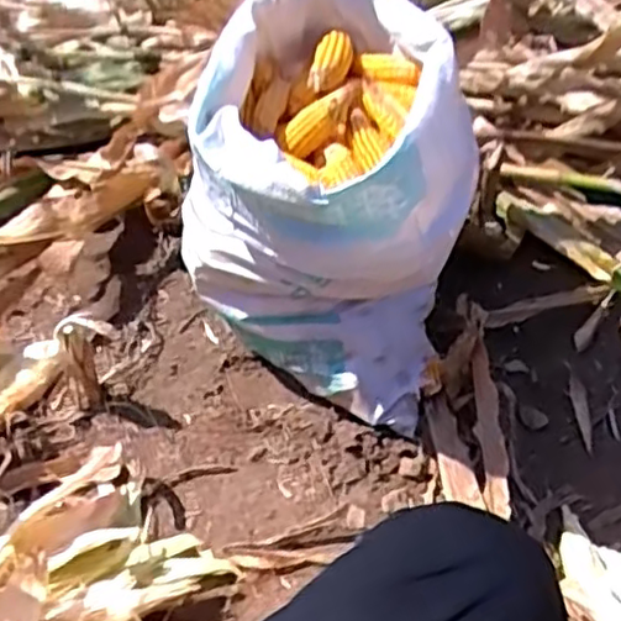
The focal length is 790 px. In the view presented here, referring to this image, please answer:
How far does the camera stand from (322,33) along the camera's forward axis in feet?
3.354

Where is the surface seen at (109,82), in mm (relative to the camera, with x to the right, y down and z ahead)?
(-346, -393, 1365)

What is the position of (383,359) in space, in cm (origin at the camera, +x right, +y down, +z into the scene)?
(9.0, 6.1, 97.7)

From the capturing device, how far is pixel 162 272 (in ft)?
3.817

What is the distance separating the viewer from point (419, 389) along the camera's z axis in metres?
0.997

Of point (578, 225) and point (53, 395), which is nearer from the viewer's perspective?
point (53, 395)

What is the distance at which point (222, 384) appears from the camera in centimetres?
105.8

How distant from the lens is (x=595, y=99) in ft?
3.998

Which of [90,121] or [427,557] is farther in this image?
[90,121]

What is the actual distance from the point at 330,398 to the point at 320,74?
15.54 inches

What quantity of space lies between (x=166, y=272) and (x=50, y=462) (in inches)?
12.66

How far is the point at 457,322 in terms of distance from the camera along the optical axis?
1.068m

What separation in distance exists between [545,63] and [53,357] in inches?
34.04

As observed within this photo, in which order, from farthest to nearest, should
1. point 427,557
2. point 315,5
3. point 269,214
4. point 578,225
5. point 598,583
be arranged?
point 578,225
point 315,5
point 598,583
point 269,214
point 427,557

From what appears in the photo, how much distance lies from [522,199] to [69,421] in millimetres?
737

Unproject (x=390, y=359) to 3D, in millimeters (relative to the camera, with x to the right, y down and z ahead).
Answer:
(99, 61, 978)

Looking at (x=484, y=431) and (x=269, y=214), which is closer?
(x=269, y=214)

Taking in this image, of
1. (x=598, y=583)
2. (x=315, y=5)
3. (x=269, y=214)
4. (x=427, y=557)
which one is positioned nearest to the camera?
(x=427, y=557)

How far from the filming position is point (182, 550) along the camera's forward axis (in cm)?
92.5

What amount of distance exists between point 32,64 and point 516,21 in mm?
873

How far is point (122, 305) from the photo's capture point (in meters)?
1.140

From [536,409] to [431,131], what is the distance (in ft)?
1.527

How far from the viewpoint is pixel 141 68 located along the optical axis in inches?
54.39
